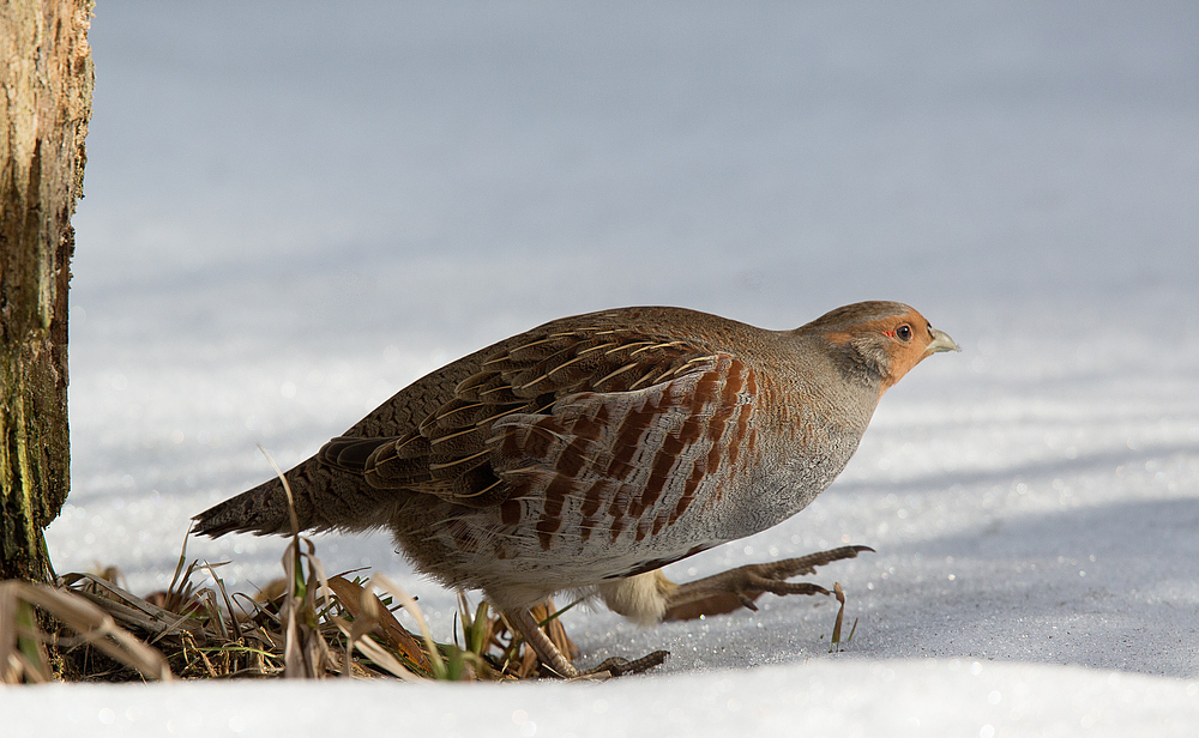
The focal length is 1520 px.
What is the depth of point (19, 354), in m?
0.485
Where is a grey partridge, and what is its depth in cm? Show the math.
Pixel: (607, 458)
Edge pixels: (193, 530), (955, 344)
Size in the image = √((955 − 193)² + (530 − 344)²) = 784 px
Actual size ≈ 29.5 cm
Depth = focal length × actual size ÷ size in the image = 1520 × 29.5 ÷ 784 = 57.2 cm
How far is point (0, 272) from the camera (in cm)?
47.1
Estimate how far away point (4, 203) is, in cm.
47.1
